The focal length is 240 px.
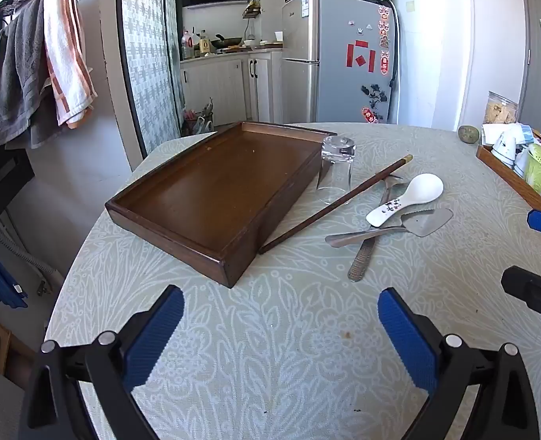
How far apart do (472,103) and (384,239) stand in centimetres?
102.8

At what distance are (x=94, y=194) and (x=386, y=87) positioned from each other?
1193 mm

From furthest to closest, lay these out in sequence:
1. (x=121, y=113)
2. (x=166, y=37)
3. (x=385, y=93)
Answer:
(x=166, y=37) → (x=385, y=93) → (x=121, y=113)

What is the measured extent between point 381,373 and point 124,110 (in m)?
0.810

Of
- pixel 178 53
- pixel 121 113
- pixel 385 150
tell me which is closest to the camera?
pixel 385 150

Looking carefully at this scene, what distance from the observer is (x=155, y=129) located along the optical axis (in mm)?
1043

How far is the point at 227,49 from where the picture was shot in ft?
5.515

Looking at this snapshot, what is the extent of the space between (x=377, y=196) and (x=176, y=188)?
0.232 m

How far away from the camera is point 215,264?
0.161 metres

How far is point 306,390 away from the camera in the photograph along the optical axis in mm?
115

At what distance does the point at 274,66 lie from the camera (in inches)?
42.55

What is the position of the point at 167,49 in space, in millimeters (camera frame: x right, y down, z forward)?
(-726, -1178, 1269)

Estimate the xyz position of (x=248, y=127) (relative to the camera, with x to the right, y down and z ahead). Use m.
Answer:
(-0.039, -0.159, 0.396)

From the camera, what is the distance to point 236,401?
0.111m

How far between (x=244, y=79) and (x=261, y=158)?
74.81 inches

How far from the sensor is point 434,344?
0.200 feet

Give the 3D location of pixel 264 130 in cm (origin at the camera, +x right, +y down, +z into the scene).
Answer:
(-1.1, -14.8, 38.6)

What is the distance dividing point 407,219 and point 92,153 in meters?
0.774

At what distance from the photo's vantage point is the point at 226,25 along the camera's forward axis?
5.835ft

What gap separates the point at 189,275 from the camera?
186mm

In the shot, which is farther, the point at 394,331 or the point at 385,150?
the point at 385,150

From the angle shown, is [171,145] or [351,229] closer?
[351,229]

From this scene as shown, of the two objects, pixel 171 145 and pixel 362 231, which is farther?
pixel 171 145
